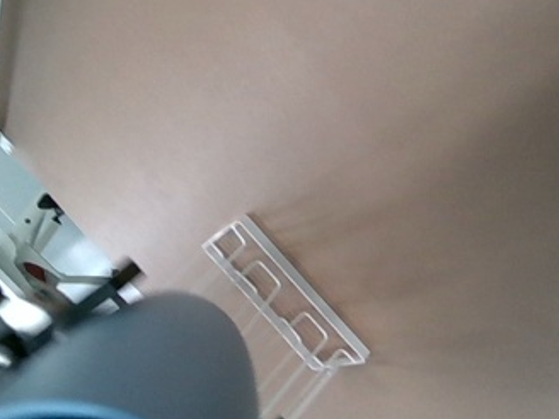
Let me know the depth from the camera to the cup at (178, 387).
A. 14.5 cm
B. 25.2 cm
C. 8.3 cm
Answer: A
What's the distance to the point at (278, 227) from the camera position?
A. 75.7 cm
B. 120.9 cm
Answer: A
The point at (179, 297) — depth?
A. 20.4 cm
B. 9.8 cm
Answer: A
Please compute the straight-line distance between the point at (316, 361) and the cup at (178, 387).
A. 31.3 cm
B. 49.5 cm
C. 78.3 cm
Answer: C
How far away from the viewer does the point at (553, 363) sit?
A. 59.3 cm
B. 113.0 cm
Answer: A
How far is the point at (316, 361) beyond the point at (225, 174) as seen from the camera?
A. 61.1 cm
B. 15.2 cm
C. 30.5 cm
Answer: B
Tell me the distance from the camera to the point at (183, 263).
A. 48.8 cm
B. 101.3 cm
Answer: B
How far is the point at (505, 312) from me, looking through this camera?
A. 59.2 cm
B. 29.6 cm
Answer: A
